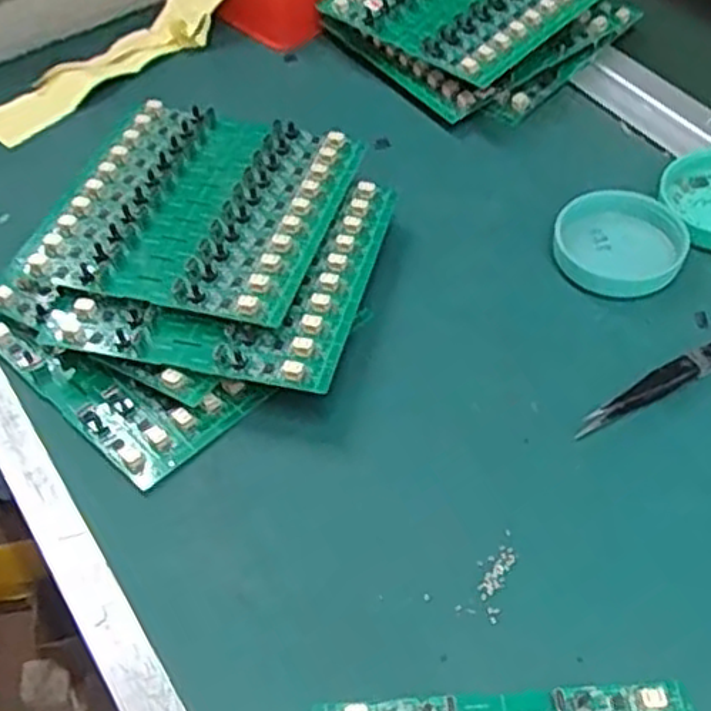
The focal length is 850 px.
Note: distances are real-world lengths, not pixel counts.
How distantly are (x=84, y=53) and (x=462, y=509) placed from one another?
16.98 inches

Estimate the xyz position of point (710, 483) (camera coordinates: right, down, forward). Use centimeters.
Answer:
(14.9, 5.4, 35.2)

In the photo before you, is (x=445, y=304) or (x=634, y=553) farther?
(x=445, y=304)

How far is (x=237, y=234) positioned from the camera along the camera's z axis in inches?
16.38

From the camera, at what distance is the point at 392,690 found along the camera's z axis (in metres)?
0.301

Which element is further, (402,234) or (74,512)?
(402,234)

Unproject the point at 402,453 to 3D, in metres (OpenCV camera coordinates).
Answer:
(0.021, 0.043, 0.369)

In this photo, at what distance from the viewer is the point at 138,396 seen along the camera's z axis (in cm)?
39.4

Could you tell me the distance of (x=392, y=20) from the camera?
0.546m

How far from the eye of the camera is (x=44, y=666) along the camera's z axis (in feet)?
3.445

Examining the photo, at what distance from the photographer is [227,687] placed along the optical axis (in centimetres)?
30.4

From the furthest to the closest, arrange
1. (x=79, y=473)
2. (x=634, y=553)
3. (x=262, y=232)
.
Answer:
(x=262, y=232) → (x=79, y=473) → (x=634, y=553)

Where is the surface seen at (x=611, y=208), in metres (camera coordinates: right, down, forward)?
(0.133, -0.075, 0.446)

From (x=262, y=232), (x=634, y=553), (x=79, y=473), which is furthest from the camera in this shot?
(x=262, y=232)

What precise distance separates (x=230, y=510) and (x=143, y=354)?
8.4cm

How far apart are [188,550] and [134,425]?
0.221ft

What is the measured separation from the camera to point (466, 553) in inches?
13.15

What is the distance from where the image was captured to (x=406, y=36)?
1.758 feet

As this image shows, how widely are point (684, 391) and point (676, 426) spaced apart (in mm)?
20

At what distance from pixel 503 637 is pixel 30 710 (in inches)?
36.07

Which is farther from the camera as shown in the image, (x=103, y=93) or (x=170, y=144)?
(x=103, y=93)

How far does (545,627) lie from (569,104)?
1.123ft

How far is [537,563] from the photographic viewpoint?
333mm
